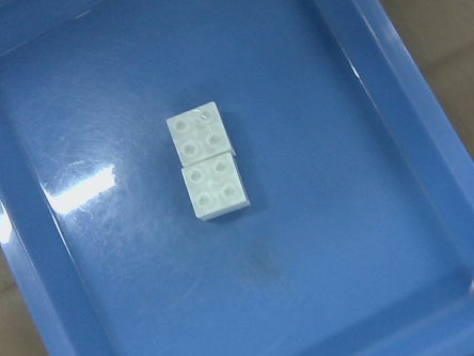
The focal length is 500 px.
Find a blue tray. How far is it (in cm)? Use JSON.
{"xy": [373, 268], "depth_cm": 30.6}
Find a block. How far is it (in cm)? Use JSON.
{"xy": [216, 190], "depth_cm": 30.0}
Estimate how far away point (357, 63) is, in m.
0.32
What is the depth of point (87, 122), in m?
0.33
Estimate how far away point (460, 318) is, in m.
0.28
